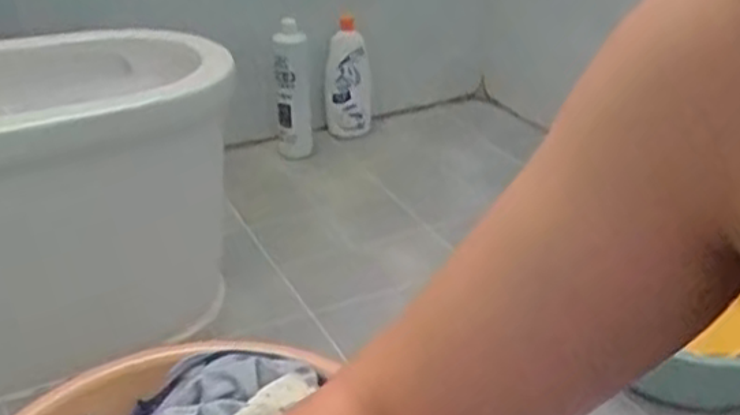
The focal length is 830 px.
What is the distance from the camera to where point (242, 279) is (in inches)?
55.40

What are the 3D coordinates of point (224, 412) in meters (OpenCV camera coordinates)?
(-0.143, 0.202, 0.817)

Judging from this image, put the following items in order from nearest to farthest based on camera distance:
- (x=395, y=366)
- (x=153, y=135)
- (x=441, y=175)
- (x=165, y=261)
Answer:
(x=395, y=366) → (x=153, y=135) → (x=165, y=261) → (x=441, y=175)

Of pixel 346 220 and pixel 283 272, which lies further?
pixel 346 220

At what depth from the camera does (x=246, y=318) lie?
1.366m

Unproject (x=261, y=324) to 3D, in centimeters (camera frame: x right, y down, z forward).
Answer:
(-18.0, 19.4, 137.8)

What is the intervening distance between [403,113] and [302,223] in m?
0.533

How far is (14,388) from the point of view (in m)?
1.312

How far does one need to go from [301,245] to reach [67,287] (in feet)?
1.491

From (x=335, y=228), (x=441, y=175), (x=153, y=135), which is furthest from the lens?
(x=441, y=175)

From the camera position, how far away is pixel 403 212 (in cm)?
175.7

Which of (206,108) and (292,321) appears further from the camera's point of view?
(292,321)

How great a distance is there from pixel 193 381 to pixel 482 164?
1.130 metres

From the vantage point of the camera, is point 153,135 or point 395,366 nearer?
point 395,366

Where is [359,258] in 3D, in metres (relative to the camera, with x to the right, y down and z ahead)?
(-0.020, 0.099, 1.600)

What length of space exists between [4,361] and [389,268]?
66.3 cm

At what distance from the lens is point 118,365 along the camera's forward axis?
96.3cm

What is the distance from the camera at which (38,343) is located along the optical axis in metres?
1.295

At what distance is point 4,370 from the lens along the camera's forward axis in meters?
1.279

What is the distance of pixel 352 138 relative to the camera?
6.449ft

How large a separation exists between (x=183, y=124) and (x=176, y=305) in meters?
0.466

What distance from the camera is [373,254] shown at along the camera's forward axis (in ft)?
5.331

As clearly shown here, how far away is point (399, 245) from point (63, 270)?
67.4 centimetres
